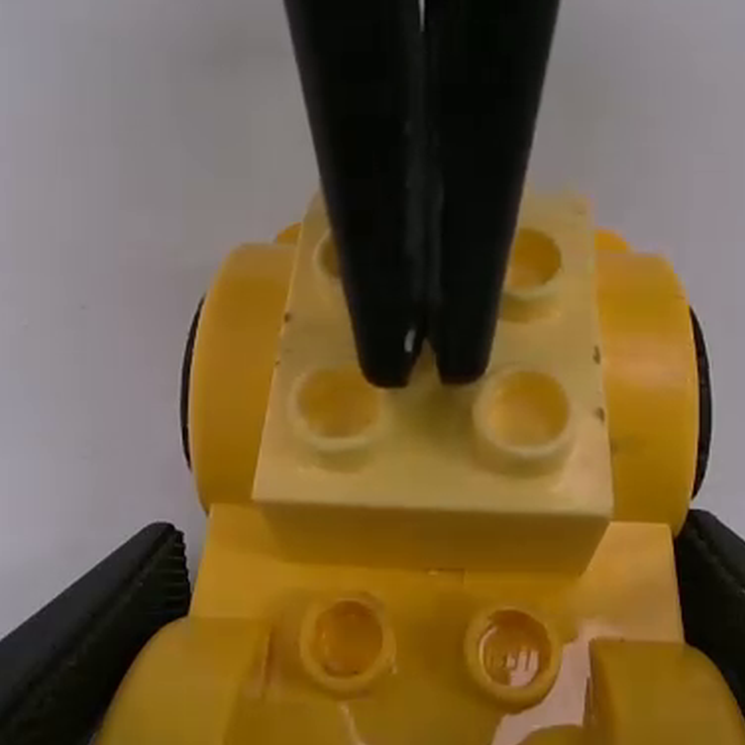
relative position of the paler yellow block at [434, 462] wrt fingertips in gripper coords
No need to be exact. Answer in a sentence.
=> The hand-frame displacement from the fingertips to the paler yellow block at [434, 462] is 0 cm right, 3 cm up and 2 cm back.
